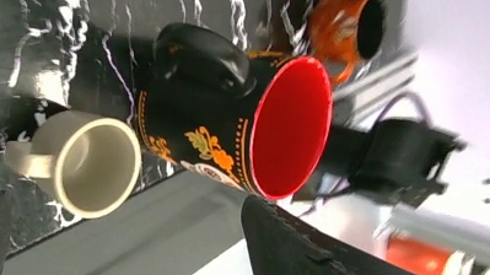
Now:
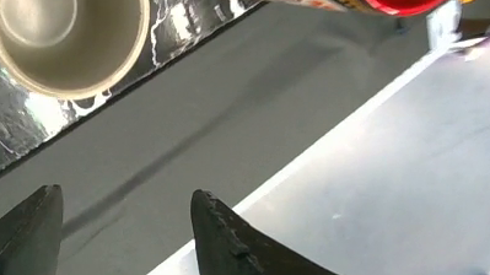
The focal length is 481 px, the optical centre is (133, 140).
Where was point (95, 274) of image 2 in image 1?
out of view
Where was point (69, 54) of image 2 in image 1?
[78, 186]
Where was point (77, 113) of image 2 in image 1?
[62, 224]
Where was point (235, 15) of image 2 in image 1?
[167, 174]
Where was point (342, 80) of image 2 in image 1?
[222, 226]
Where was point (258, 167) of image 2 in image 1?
out of view
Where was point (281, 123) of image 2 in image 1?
[183, 251]
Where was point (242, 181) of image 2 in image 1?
out of view
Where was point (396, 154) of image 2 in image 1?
out of view
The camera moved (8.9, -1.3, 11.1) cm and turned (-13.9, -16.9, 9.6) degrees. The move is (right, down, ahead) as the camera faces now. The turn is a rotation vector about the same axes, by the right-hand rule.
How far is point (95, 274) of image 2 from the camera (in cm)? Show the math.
Same point in image 1: out of view, so can't triangulate
Estimated depth ≈ 29.8 cm
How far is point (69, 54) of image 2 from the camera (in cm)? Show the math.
Same point in image 1: (78, 186)
Lens distortion: small
Corrected for the turn = (78, 186) rotated by (13.9, 16.9, -9.6) degrees = (220, 65)
Disparity in x = 220 − 69 = 151 px
Pixels from centre = 220 − 133 = 87 px
Depth = (focal length × move right − pixels from centre × move ahead) / disparity = (481 × 8.9 − 87 × 11.1) / 151 = (4280.9 − 965.7) / 151 = 3315.2 / 151 = 22.0 cm
